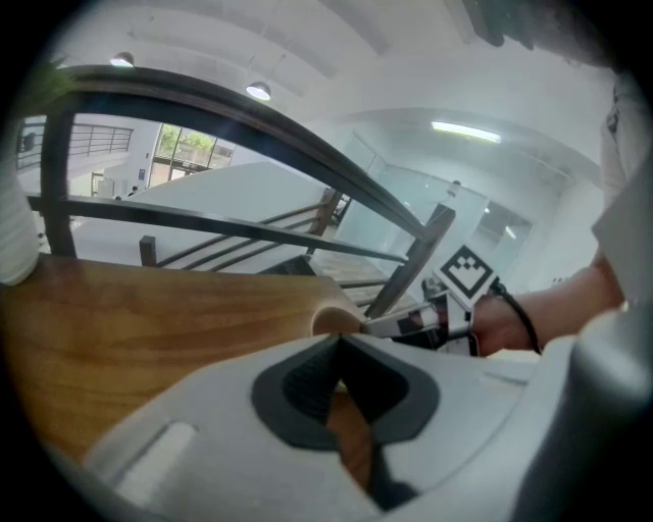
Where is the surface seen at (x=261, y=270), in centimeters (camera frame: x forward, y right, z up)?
(201.6, -101.9, -18.9)

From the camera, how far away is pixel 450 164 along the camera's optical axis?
247.2cm

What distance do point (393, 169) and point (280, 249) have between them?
11.218ft

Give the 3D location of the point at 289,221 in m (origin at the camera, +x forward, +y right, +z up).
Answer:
(1.967, -0.606, 0.472)

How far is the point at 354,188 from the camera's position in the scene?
1.338 feet

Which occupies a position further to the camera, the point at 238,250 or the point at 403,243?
the point at 403,243

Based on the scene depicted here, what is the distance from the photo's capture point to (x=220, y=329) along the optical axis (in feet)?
0.51

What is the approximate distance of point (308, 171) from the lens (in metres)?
0.32

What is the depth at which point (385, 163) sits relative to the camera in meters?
3.63

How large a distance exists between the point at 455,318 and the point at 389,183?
415.8 centimetres

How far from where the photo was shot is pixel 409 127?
3.02 metres

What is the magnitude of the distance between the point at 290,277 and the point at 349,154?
3697 mm

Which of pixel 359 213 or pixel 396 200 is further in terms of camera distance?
pixel 359 213

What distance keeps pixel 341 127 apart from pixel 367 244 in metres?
2.75

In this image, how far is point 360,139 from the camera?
9.584 feet

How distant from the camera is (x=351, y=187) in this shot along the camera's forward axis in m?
0.40

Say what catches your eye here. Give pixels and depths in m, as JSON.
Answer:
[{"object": "bowl", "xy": [336, 321], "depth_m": 0.225}]

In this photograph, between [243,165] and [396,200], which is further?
[243,165]
